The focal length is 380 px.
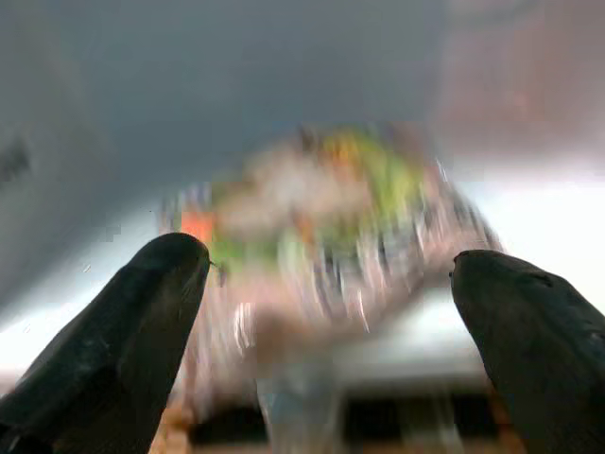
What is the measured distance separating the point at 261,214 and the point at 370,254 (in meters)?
0.06

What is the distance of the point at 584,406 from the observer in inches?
2.29

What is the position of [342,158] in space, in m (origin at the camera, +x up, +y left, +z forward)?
(0.034, -0.022, 0.202)

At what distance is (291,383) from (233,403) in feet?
0.10

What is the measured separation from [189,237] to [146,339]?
0.03 meters

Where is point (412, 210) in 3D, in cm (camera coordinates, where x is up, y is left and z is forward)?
(0.6, -4.8, 16.6)

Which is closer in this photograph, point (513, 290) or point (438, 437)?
point (513, 290)

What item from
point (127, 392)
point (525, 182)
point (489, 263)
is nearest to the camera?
point (127, 392)

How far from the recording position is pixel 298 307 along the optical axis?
0.497ft

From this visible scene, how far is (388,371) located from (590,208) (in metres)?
0.14

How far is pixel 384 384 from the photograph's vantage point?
170 millimetres

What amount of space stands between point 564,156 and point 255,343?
20.2 centimetres

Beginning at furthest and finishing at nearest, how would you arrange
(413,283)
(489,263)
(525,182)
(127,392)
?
1. (525,182)
2. (413,283)
3. (489,263)
4. (127,392)

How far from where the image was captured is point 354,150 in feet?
0.67

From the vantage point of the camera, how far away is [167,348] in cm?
7.5

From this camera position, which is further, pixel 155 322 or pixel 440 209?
pixel 440 209

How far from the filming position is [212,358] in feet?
0.54

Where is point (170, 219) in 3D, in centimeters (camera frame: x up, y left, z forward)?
(0.2, 7.2, 20.9)

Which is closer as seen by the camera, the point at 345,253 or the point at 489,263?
the point at 489,263

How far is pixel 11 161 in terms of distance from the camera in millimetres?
246

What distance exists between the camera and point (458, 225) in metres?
0.16

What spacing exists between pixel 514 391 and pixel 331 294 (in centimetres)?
8.1

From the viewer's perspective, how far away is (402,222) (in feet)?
0.53
